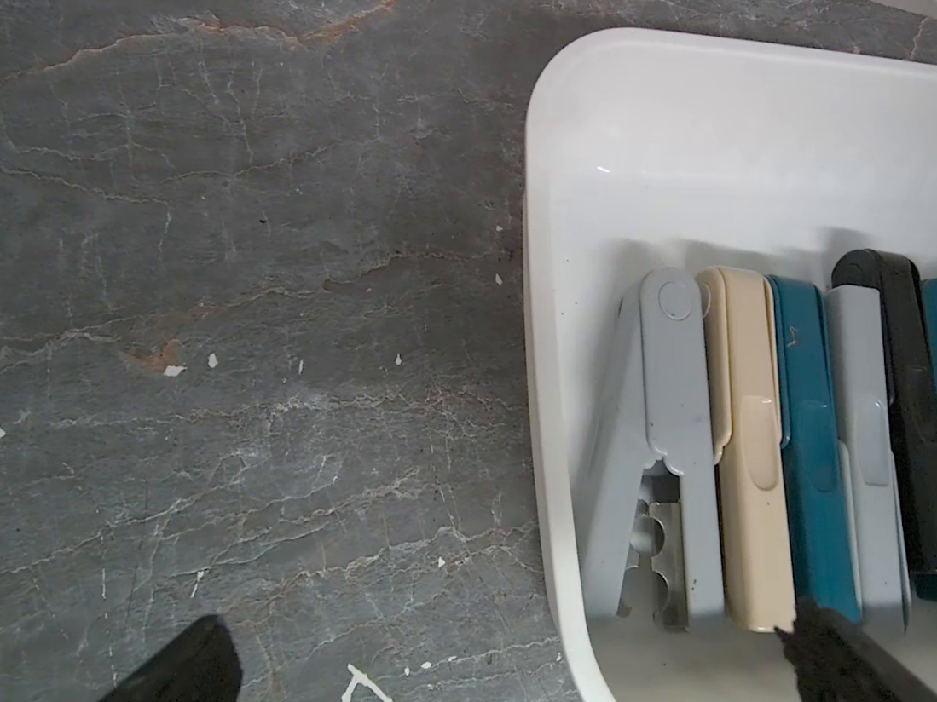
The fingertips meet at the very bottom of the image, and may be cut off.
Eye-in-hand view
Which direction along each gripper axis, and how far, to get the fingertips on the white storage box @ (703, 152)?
Move the gripper 9.4 centimetres to the right, 3.4 centimetres up and 23.5 centimetres forward.
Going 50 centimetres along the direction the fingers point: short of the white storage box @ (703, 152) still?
No.
